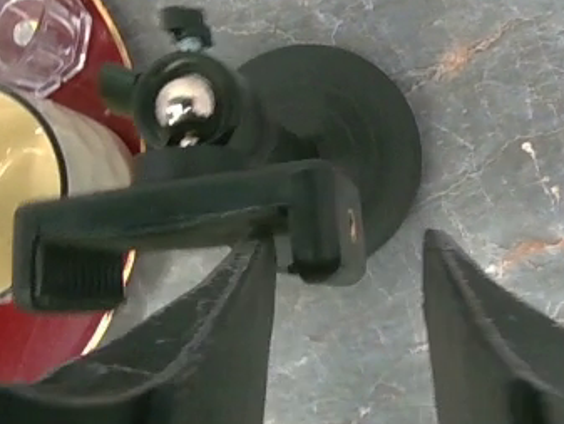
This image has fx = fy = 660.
Query: i need the depth for the surface at (59, 336)
Tell me briefly.
Result: Somewhere near 34.6 centimetres.
Query: Can you tell me which is farther away, the surface at (444, 4) or the surface at (164, 312)? Tell me briefly.
Result: The surface at (444, 4) is further.
Query: Is the surface at (138, 62) more in the foreground than the surface at (439, 272)?
Result: Nope.
Query: How far away from the viewer does the surface at (178, 220) sit? Tell me briefly.
Result: Its depth is about 14.5 centimetres.
